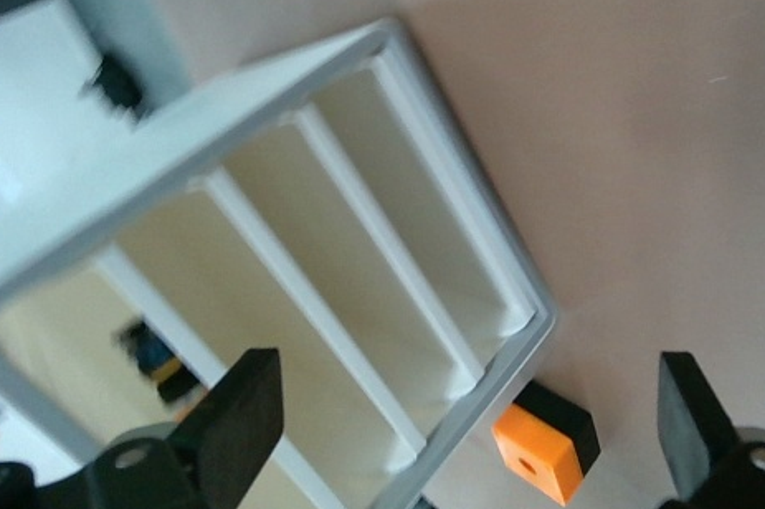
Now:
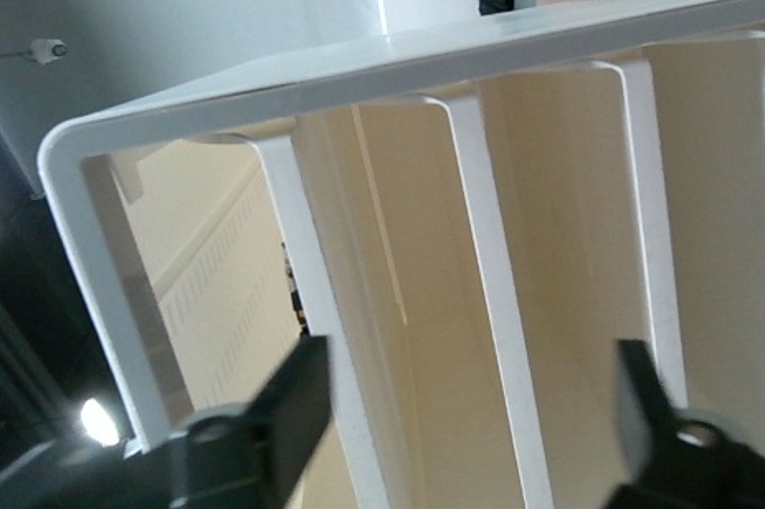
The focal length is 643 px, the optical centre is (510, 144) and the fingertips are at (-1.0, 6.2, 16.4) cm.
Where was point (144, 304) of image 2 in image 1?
[50, 400]
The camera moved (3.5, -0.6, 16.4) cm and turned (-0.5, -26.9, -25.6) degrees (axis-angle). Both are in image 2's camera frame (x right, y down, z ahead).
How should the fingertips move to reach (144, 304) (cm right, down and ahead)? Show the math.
In image 1: (50, 400)
Lens distortion: small
Without the rotation = (50, 400) rotated by (0.5, 26.9, 25.6) degrees = (358, 223)
Shift in x = 358 - 144 = 214 px
Pixels from centre = 358 - 510 = -152 px
Depth = (focal length * move right - pixels from centre * move ahead) / shift = (643 * 3.5 - (-152) * 16.4) / 214 = (2250.5 - (-2492.8)) / 214 = 4743.3 / 214 = 22.2 cm
Right of the camera ~ -12.8 cm
Down from the camera ~ 5.6 cm
Offset = (right, down, depth) - fingertips = (-12.8, 5.6, 22.2) - (-1.0, 6.2, 16.4) = (-11.8, -0.6, 5.8) cm
Between the fingers? no
